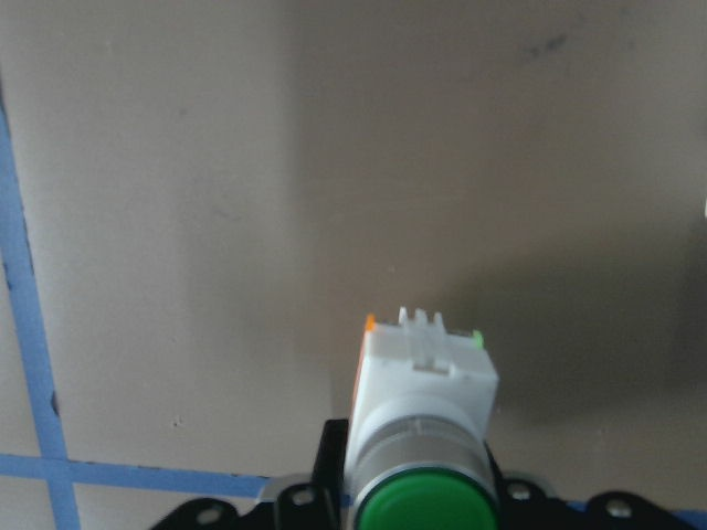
Which one's nearer, the button at (422,381) or the point at (505,451)?
Answer: button at (422,381)
How far is the point at (52,281) away from the button at (422,381) (metres)?
Answer: 0.123
How far is the point at (52,281) from me, looking through this camera (metres)?
Answer: 0.164
How much distance lies between the point at (7,366) and the point at (505,451), point to point (metres)?
Answer: 0.173
Which has more distance from the camera: the point at (404,425) or the point at (119,437)?
Answer: point at (119,437)
How far is the point at (299,205) away from the point at (119,437) (metres)?
Answer: 0.109
Distance of the point at (299,205) from the lens (metres)?
Answer: 0.150
how far between the point at (404,425) and the point at (24,474)
I need it in metres.
Answer: 0.160
